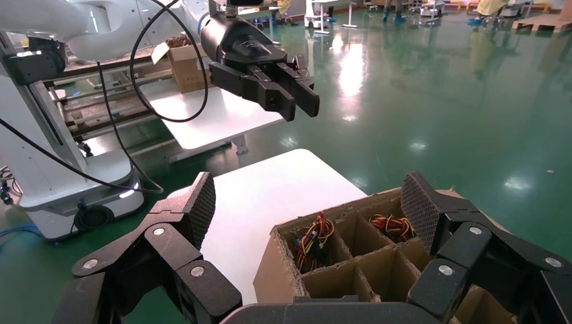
Between the surface at column 40, row 256 and the surface at column 250, row 291, what's the distance in feet? 5.3
Report the depth value at the surface at column 547, row 229. [feet] 5.6
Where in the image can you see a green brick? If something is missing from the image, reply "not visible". not visible
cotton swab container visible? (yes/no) no
Give a pixel on a white tabletop, and its distance along the optical axis in feet. If something is missing from the image, reply "not visible". column 270, row 196, 3.3 feet
